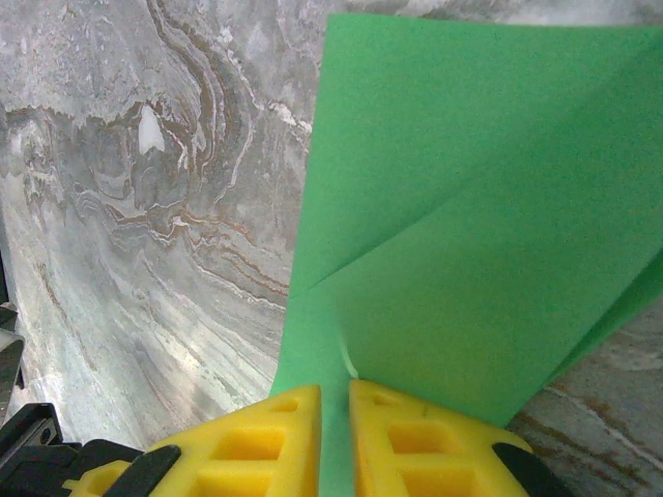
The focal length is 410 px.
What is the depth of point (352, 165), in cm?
8.4
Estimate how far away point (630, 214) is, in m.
0.053
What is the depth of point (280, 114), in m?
0.101
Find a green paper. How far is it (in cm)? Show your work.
Pixel: (480, 238)
Opposite edges: (464, 411), (480, 25)
Size in pixels = √((480 - 464)² + (411 - 25)²) = 386 px
Real size ≈ 6.6 cm
Distance = focal length · real size / size in pixels = 410 · 6.6 / 386 = 7.0 cm
